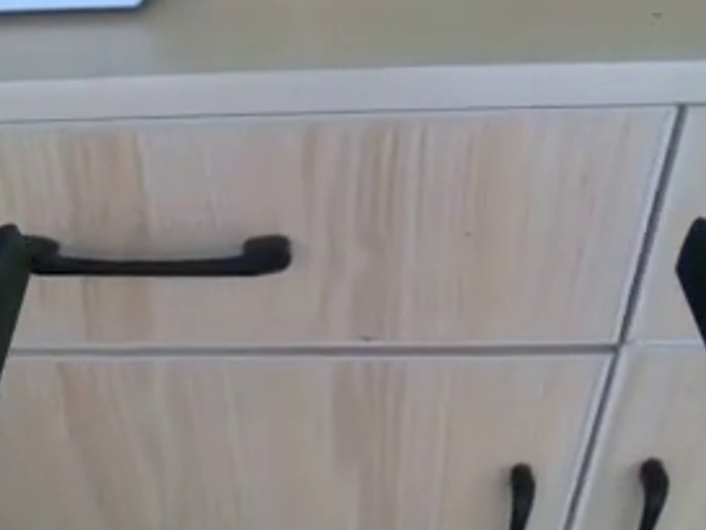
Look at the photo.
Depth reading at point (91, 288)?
40.6 centimeters
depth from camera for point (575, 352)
45.9 centimeters
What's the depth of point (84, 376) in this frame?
44.8 centimeters
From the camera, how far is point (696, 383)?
47.7 centimeters
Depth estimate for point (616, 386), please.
47.6 centimeters
